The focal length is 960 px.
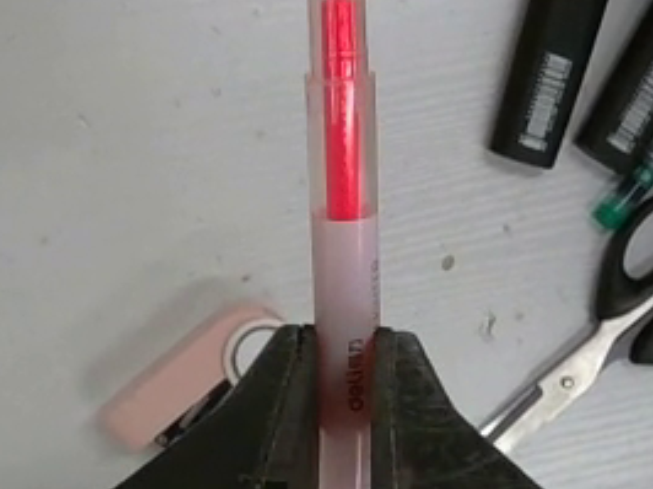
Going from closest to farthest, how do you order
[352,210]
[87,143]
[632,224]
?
[352,210], [87,143], [632,224]

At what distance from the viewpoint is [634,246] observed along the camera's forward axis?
13.59 inches

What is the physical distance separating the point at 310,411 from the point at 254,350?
0.631 feet

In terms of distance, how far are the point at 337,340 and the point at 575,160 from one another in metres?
0.22

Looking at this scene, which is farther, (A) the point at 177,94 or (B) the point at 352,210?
(A) the point at 177,94

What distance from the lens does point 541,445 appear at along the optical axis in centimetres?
34.6

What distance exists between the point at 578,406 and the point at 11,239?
205 mm

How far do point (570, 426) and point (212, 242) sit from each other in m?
0.15

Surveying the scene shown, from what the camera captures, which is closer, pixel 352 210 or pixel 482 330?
pixel 352 210

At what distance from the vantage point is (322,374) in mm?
139

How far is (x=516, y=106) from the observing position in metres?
0.33

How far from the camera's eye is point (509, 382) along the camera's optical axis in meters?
0.34

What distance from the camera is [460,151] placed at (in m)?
0.33

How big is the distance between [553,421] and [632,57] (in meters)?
0.13

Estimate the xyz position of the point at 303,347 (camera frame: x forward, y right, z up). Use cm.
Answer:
(13.3, -0.3, -1.4)

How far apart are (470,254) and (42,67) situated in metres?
0.15

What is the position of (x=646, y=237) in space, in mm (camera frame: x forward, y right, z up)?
(345, 118, 3)

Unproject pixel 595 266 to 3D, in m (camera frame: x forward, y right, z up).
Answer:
(0.344, 0.098, -0.008)

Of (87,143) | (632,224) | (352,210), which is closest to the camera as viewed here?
(352,210)

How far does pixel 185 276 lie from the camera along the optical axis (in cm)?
32.4

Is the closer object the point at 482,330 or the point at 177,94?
the point at 177,94

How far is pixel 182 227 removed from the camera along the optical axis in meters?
0.32

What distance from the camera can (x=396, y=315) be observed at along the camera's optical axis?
335mm
